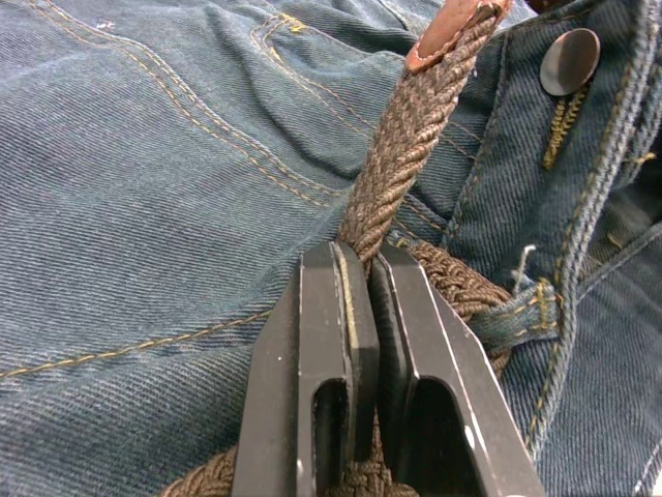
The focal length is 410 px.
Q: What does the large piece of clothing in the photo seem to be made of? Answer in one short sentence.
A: It seems to be made of denim.
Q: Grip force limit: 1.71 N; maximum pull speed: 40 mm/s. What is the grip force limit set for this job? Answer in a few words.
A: 1.71 N
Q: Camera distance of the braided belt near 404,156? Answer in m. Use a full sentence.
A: From the look of it, the braided belt near 404,156 is 0.081 metres from the camera.
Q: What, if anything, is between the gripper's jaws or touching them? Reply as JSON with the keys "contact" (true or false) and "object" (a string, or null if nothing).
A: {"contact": true, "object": "braided belt"}
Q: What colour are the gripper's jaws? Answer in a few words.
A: Dark grey or black
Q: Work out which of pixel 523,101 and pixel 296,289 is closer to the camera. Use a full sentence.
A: Out of pixel 523,101 and pixel 296,289, closest to the camera is pixel 296,289.
